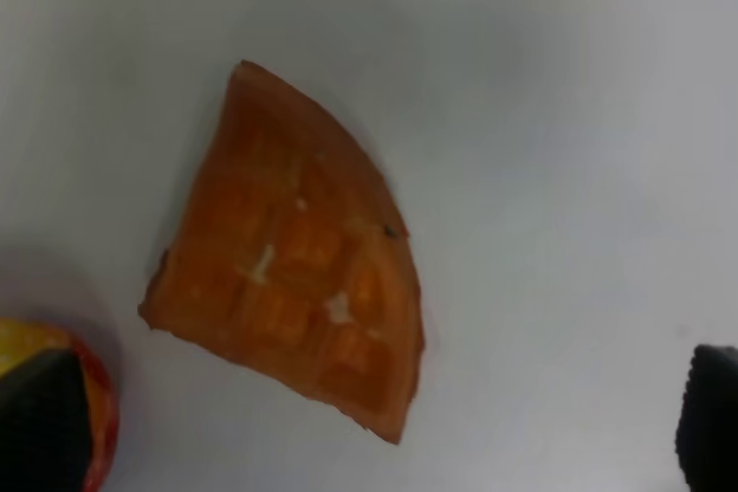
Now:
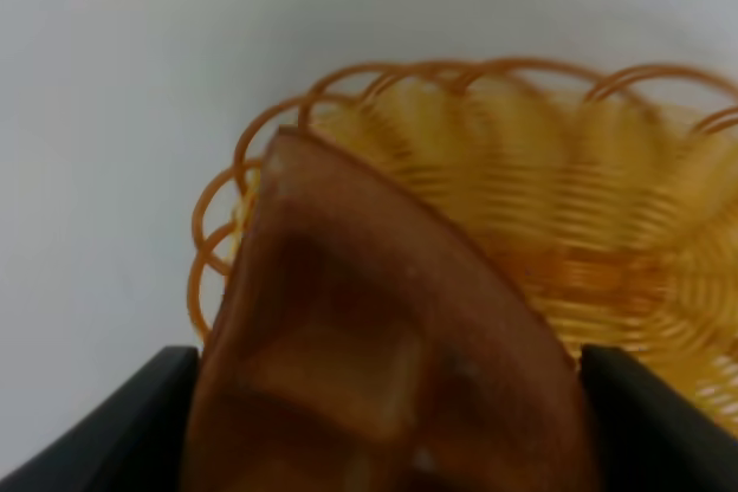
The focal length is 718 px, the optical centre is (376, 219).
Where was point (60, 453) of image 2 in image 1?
on the gripper
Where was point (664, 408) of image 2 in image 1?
on the gripper
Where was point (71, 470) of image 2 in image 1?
on the gripper
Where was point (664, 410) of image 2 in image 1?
on the gripper
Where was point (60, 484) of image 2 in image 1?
on the gripper
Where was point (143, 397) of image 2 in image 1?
on the gripper
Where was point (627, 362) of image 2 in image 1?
on the gripper
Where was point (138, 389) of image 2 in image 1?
on the gripper
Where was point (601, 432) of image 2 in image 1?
on the gripper
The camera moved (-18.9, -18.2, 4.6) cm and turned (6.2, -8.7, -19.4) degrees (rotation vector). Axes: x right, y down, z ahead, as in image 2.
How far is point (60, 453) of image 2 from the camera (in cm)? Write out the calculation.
Match in image 1: it moves with the camera, so can't triangulate
Depth ~ 8.4 cm
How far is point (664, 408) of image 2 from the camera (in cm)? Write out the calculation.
Match in image 1: it moves with the camera, so can't triangulate
Depth ~ 9.7 cm
